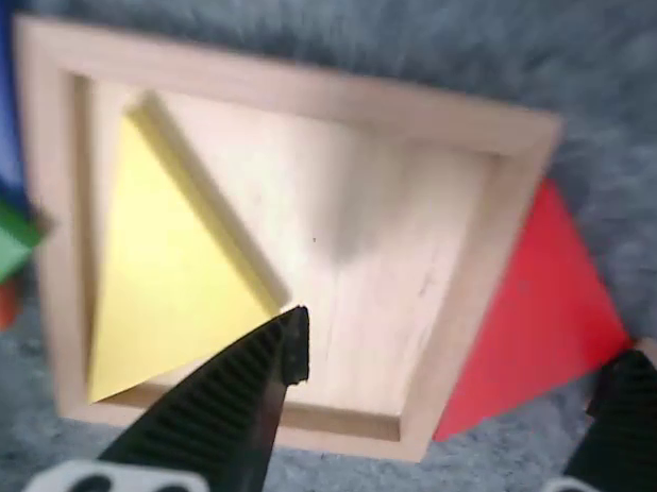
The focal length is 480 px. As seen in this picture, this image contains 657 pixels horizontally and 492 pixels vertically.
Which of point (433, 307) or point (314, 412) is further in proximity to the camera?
point (314, 412)

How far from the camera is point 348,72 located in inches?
4.45

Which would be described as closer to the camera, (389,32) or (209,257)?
(389,32)

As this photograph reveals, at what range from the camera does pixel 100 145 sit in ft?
0.41

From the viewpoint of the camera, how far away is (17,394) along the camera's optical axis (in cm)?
17.6

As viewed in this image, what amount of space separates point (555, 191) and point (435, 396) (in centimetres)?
7.4

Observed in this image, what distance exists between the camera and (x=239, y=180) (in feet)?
0.41

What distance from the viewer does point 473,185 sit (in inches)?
4.73

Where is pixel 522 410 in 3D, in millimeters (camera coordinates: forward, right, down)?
(164, 65, 55)

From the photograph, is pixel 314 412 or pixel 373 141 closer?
pixel 373 141

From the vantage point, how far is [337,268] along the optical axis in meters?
0.14

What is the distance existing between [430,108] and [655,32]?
0.05 m

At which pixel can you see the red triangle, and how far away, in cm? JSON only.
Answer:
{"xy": [533, 320], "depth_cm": 14.3}

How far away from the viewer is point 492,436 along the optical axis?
170 millimetres

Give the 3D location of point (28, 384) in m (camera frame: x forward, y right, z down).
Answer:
(0.173, -0.108, 0.050)

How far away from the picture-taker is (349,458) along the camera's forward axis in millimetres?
178

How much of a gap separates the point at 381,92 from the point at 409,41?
0.01 meters

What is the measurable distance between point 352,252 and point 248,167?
0.119 feet
